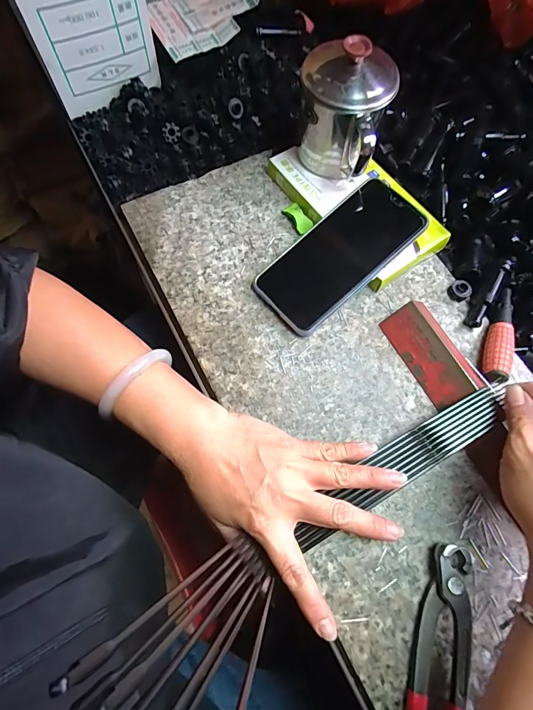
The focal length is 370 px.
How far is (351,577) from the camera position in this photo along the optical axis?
27.5 centimetres

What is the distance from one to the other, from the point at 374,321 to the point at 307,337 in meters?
0.066

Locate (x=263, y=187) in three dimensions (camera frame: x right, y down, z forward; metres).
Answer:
(-0.003, -0.178, 0.399)

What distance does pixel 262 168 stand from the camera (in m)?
0.409

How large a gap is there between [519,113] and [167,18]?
15.25 inches

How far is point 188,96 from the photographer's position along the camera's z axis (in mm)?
411

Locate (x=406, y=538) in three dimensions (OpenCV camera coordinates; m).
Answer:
(0.106, 0.140, 0.285)

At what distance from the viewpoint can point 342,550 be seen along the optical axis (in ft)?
0.919

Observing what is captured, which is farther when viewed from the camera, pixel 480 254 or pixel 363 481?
pixel 480 254

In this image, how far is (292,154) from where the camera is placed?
1.289 ft

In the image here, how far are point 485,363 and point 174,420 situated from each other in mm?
263

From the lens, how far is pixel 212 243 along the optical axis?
37.1 cm

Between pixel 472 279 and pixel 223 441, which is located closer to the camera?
pixel 223 441

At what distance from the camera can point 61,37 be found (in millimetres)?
356

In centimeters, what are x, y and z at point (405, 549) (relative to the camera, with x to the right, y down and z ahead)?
(10.5, 14.7, 28.3)

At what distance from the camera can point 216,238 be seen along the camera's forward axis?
37.3 cm

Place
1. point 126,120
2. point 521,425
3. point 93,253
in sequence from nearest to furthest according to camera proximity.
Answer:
point 521,425 → point 126,120 → point 93,253

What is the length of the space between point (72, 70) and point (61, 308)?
286mm

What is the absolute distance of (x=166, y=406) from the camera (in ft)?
0.890

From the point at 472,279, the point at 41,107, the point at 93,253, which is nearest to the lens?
the point at 472,279

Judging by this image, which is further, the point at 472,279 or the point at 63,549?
the point at 472,279

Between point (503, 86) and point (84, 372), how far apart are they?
485 mm

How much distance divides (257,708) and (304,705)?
0.072 meters
